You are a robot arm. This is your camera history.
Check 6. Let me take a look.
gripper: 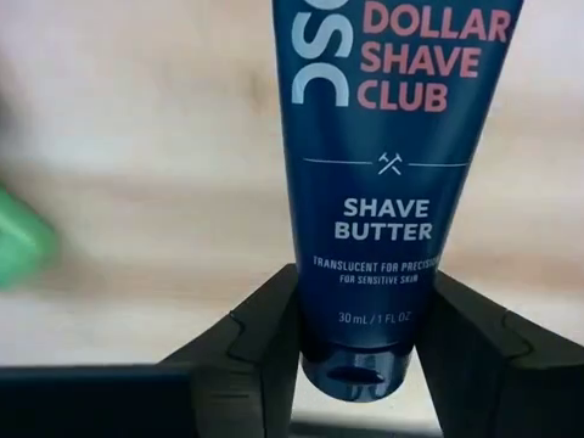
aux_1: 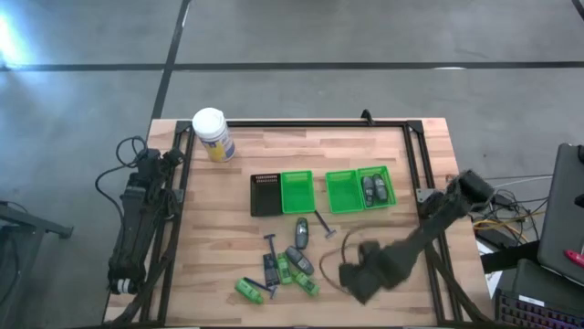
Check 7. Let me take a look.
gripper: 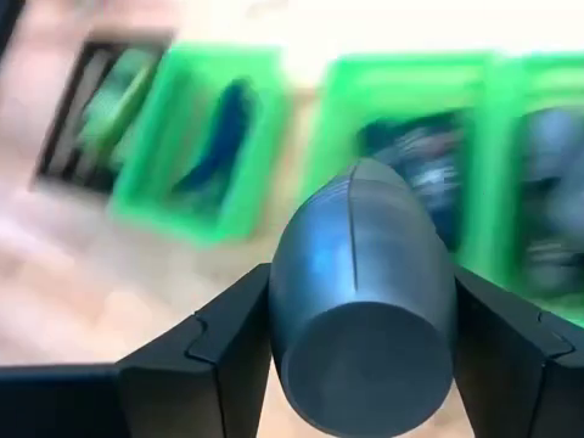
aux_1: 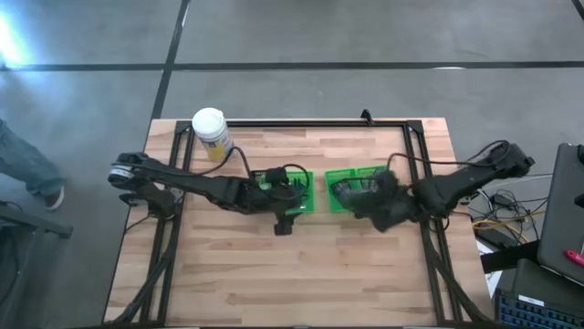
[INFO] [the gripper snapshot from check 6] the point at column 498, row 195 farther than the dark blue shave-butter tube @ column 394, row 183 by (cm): 10.3
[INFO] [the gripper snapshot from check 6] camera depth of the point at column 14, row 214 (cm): 19.4
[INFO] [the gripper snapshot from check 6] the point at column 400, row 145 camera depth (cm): 6.3
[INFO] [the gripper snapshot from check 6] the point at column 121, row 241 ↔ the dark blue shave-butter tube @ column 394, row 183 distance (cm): 17.6
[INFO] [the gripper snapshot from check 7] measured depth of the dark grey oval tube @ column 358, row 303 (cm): 6.9
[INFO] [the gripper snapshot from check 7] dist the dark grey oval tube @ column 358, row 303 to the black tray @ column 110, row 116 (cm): 36.7
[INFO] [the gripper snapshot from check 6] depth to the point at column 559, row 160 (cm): 15.9
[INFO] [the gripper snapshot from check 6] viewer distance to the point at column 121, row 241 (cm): 20.7
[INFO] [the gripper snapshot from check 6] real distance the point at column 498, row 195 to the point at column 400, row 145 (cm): 12.9
